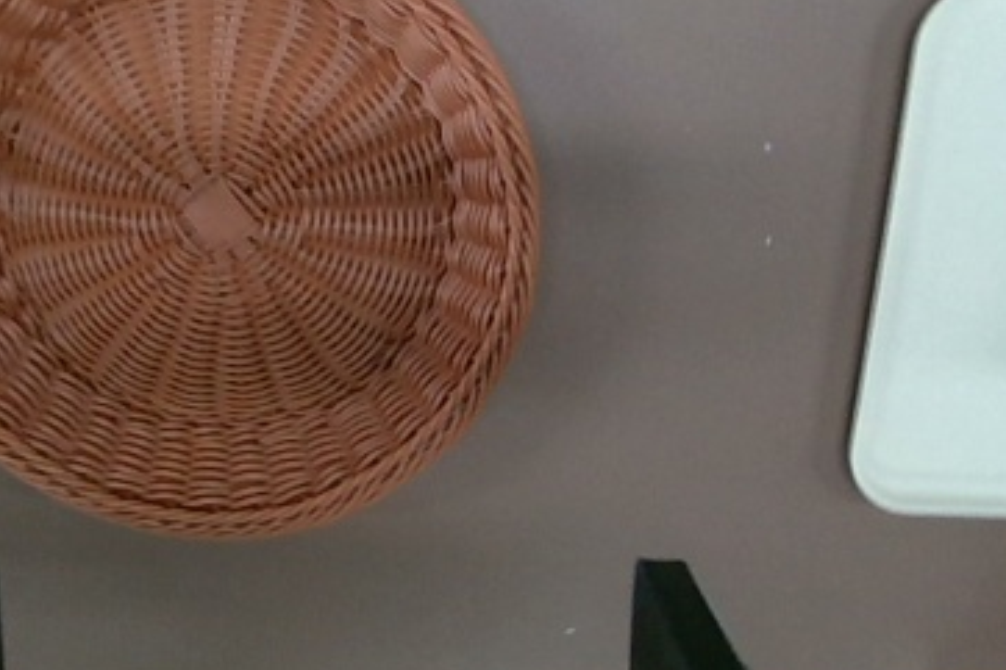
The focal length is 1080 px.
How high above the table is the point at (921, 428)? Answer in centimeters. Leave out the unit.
0.0

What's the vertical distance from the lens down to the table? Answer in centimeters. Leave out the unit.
50.6

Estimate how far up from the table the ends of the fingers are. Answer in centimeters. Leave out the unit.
36.1

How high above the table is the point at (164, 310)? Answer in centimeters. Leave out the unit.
1.6

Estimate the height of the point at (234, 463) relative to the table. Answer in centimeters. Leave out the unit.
3.2

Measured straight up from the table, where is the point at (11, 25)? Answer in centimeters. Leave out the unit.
3.0

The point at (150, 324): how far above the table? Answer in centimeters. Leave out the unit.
1.5

